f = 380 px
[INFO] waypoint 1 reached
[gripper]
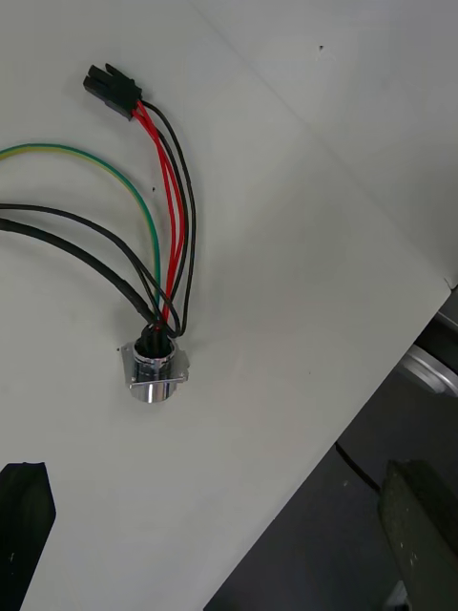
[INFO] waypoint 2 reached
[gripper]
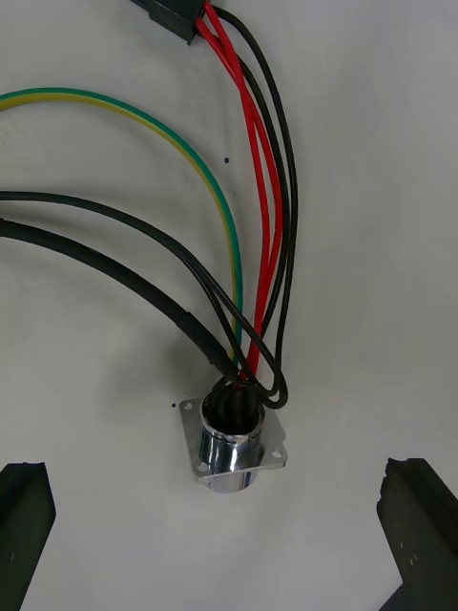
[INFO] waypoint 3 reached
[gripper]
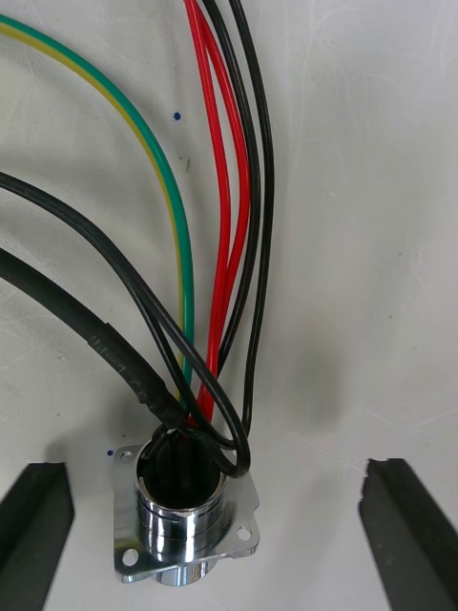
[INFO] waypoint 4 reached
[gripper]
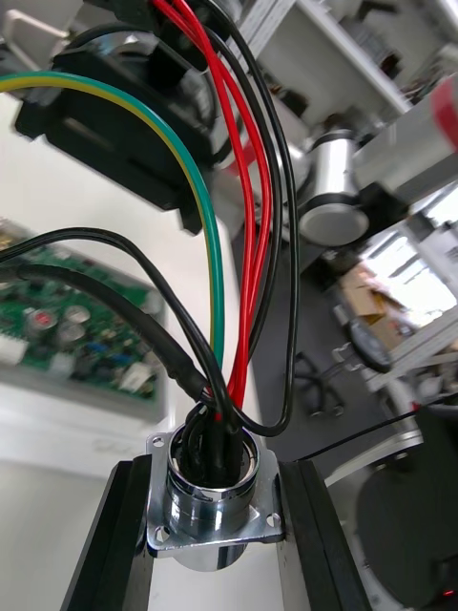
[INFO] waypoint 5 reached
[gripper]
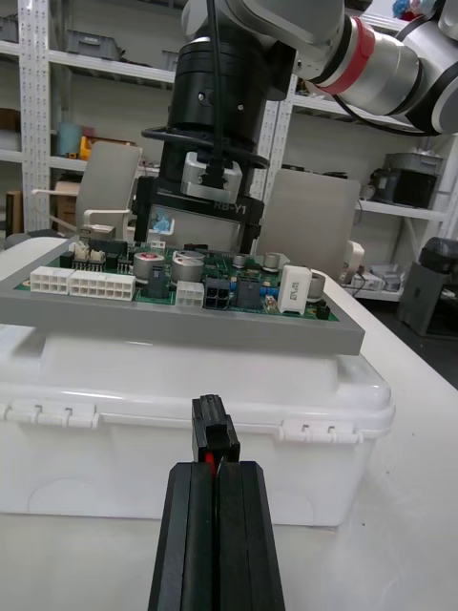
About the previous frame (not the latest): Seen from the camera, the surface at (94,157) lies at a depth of 24.1 cm.
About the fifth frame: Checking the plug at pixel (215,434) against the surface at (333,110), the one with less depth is the plug at pixel (215,434).
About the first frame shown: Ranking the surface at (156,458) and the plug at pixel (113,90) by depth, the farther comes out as the surface at (156,458).
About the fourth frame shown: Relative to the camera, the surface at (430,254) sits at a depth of 188.8 cm.
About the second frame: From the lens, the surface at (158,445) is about 13.5 cm away.
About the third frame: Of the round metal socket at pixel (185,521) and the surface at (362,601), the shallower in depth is the round metal socket at pixel (185,521).
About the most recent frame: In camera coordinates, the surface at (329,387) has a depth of 21.1 cm.
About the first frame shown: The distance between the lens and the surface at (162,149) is 18.3 cm.
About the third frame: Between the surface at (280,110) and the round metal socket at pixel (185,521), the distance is 9.4 cm.
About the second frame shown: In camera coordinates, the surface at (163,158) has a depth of 11.2 cm.
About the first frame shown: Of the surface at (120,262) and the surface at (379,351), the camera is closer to the surface at (120,262).
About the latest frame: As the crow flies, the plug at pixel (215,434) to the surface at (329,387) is 11.3 cm.
